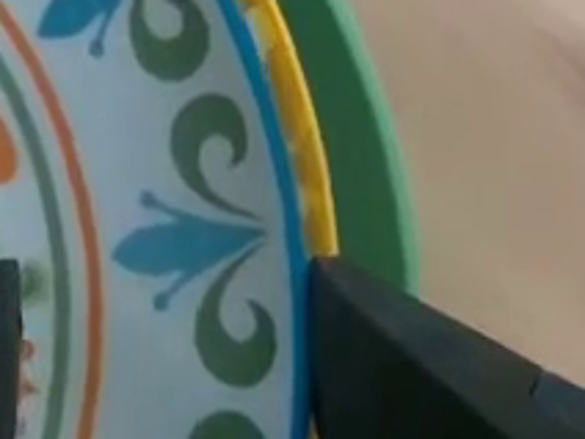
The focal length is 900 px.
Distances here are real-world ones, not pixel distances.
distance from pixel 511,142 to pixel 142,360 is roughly 9 centimetres
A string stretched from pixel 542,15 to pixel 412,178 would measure 4 centimetres.
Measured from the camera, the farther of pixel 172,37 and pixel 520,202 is pixel 520,202.
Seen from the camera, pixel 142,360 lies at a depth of 13 centimetres.
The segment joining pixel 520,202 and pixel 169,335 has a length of 8 centimetres.
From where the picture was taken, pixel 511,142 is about 18 centimetres away.
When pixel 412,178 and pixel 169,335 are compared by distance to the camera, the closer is pixel 169,335.
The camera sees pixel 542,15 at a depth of 19 centimetres.
